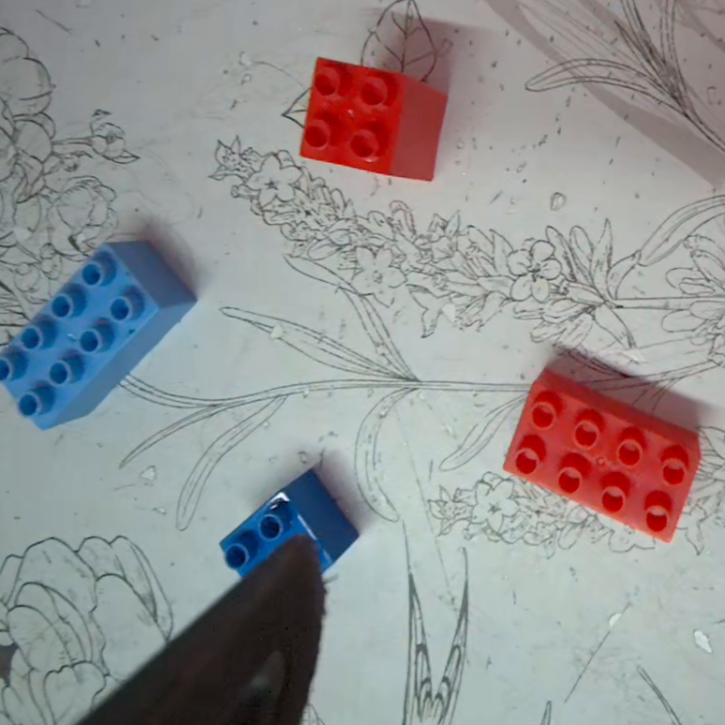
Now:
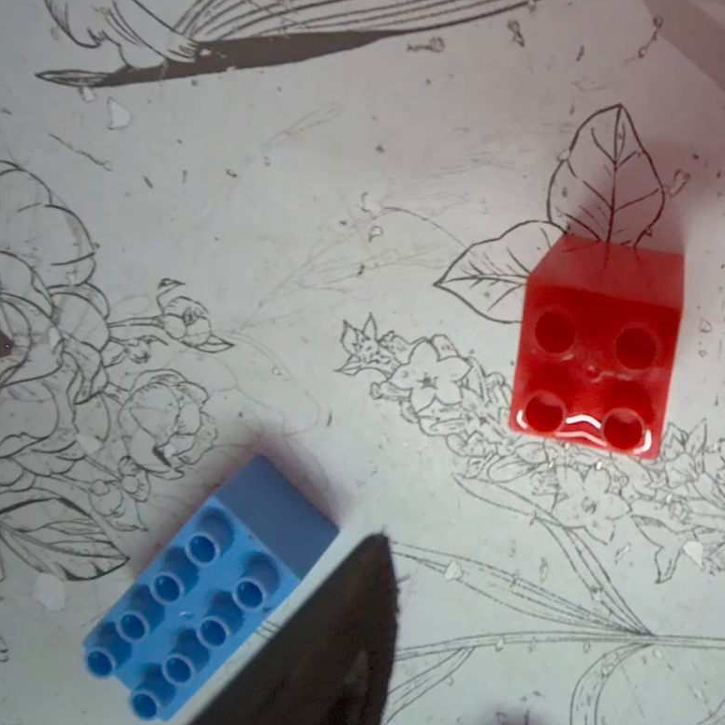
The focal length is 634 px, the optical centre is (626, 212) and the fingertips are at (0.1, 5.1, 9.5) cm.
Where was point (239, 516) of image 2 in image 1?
[121, 259]
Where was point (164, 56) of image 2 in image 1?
out of view
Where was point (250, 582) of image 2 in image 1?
[122, 301]
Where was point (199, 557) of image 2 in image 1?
[87, 281]
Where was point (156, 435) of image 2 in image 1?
[73, 226]
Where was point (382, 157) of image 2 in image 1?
[256, 28]
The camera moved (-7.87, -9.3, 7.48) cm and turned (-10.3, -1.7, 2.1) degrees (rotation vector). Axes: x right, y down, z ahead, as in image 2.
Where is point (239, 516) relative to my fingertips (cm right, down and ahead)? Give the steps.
Match in image 1: (121, 259)
Lens distortion: small
With the camera's turn undone = (121, 259) rotated by (10.3, 1.7, -2.1) degrees = (151, 163)
Parallax in y = 163 − 516 = -353 px
Pixels from centre = 163 − 212 = -49 px
Depth = (focal length × move down − pixels from centre × move ahead) ÷ parallax = (634 × (-9.3) − (-49) × 7.48) ÷ (-353) = (-5896.2 − (-366.52)) ÷ (-353) = -5529.68 ÷ (-353) = 15.7 cm
Right of the camera ≈ -9.6 cm
Down from the camera ≈ 7.0 cm
Offset = (right, down, depth) − fingertips = (-9.6, 7.0, 15.7) − (0.1, 5.1, 9.5) = (-9.7, 1.9, 6.2) cm
Between the fingers? no
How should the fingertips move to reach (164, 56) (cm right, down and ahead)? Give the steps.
Match in image 1: out of view, so can't triangulate
Estimated depth ≈ 16.4 cm
Right of the camera ≈ -12.0 cm
Down from the camera ≈ -3.8 cm
Offset = (right, down, depth) − fingertips = (-12.0, -3.8, 16.4) − (0.1, 5.1, 9.5) = (-12.1, -8.9, 6.9) cm
Between the fingers? no
